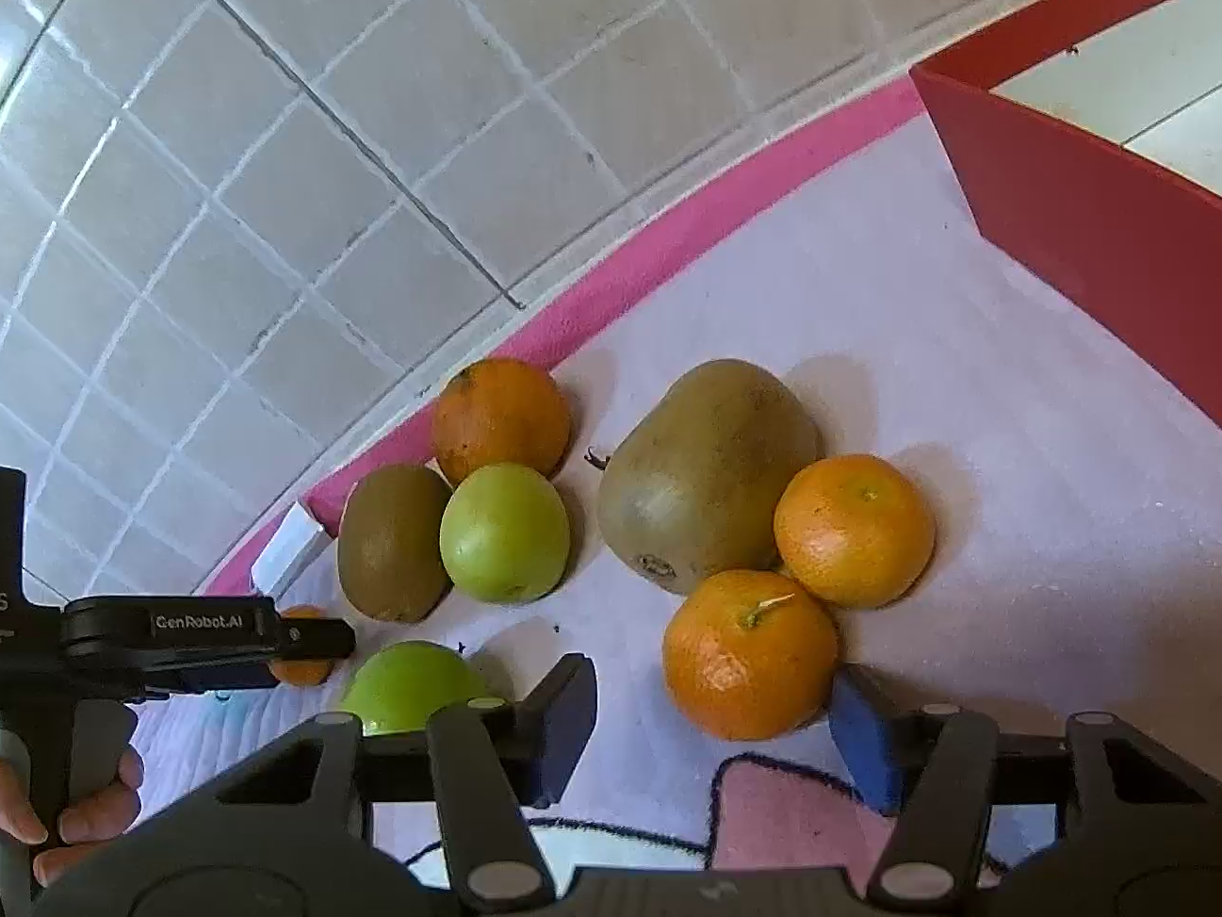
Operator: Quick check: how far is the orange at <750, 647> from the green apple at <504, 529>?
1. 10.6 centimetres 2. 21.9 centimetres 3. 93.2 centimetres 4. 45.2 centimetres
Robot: 1
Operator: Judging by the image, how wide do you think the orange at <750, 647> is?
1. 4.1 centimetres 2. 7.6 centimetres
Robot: 1
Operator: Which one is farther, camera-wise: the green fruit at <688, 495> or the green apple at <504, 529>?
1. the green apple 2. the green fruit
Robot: 1
